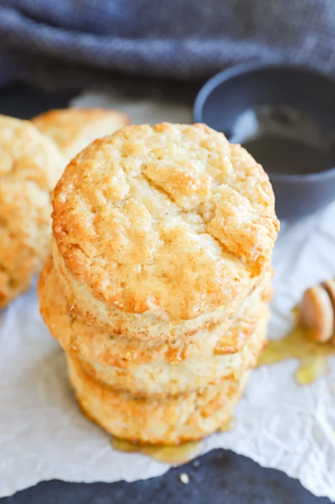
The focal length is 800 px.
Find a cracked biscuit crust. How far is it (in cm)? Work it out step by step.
Location: (164, 220)
Edges: (53, 226), (275, 216)
Size in the image = √((275 − 53)² + (226 − 216)²) = 222 px
Actual size ≈ 6.8 cm
Depth = focal length × actual size ÷ size in the image = 800 × 6.8 ÷ 222 = 24.5 cm
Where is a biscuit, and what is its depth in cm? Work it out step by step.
Location: (146, 349)
Edges: (47, 325), (252, 333)
Size in the image = √((252 − 47)² + (333 − 325)²) = 205 px
Actual size ≈ 6.6 cm
Depth = focal length × actual size ÷ size in the image = 800 × 6.6 ÷ 205 = 25.8 cm
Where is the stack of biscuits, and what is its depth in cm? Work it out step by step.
Location: (160, 278)
Edges: (152, 443), (167, 125)
Size in the image = √((167 − 152)² + (443 − 125)²) = 318 px
Actual size ≈ 9.9 cm
Depth = focal length × actual size ÷ size in the image = 800 × 9.9 ÷ 318 = 24.9 cm
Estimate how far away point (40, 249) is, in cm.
33.0
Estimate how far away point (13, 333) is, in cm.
32.6
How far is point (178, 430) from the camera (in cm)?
28.6
